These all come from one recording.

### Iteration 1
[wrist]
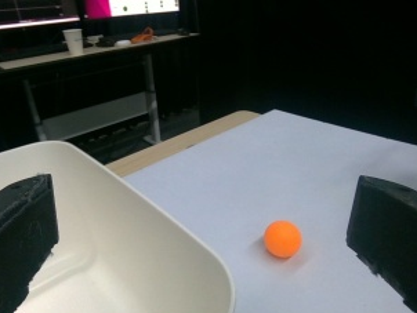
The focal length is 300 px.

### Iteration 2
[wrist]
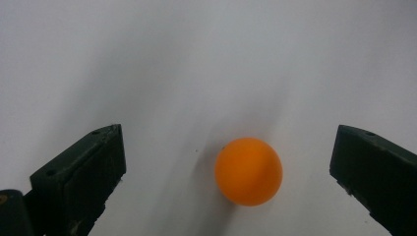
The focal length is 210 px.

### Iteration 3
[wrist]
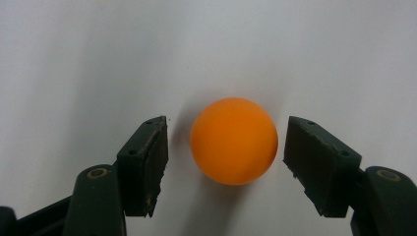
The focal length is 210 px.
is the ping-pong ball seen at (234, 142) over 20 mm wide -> Yes
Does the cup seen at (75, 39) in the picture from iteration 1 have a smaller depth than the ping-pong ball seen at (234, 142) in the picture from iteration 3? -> No
